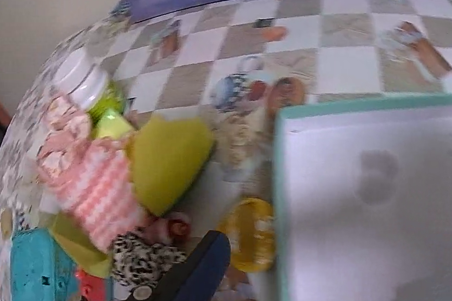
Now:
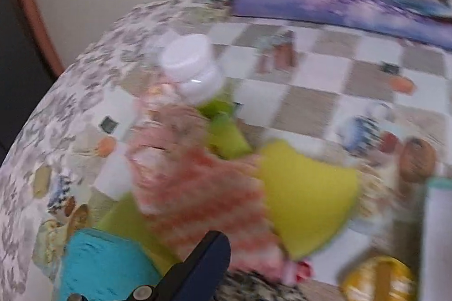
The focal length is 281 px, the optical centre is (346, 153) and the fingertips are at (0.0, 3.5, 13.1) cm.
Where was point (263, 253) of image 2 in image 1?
[132, 215]
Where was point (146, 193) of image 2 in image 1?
[55, 190]
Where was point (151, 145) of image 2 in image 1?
[54, 150]
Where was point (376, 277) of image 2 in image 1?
[240, 220]
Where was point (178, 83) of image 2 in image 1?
[69, 93]
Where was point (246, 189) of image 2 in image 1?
[115, 162]
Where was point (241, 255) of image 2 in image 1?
[121, 222]
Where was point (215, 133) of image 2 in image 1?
[103, 126]
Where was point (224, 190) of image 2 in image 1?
[102, 169]
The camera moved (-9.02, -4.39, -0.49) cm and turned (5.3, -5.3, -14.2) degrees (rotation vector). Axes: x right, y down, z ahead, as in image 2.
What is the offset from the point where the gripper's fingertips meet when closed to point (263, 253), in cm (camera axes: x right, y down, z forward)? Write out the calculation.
Same point in image 1: (132, 215)
Lens distortion: too large to triangulate
Depth ≈ 16.7 cm
Right of the camera ≈ -5.4 cm
Down from the camera ≈ 6.4 cm
From the fingertips = (right, down, depth) - fingertips = (-5.4, 6.4, 16.7) - (0.0, 3.5, 13.1) = (-5.4, 2.9, 3.6) cm
If I closed now, would that point be between the fingertips? no
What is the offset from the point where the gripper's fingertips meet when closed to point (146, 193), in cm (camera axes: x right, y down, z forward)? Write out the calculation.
Same point in image 1: (55, 190)
Lens distortion: too large to triangulate
Depth ≈ 16.5 cm
Right of the camera ≈ -14.5 cm
Down from the camera ≈ 2.9 cm
From the fingertips = (right, down, depth) - fingertips = (-14.5, 2.9, 16.5) - (0.0, 3.5, 13.1) = (-14.5, -0.6, 3.4) cm
If I closed now, would that point be between the fingertips? no
